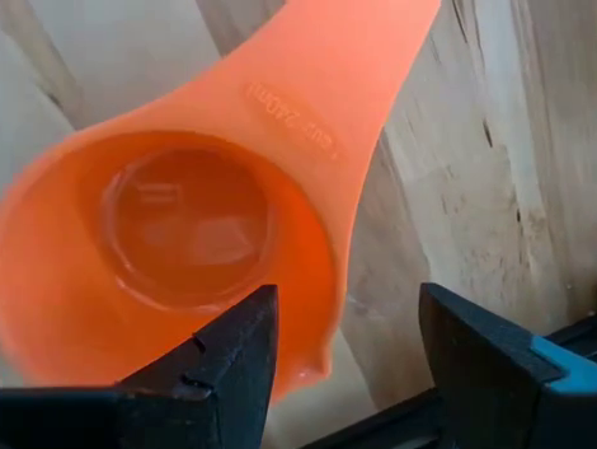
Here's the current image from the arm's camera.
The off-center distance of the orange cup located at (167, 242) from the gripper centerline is 6.1 cm left.
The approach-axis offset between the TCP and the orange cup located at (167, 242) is 3.5 cm.
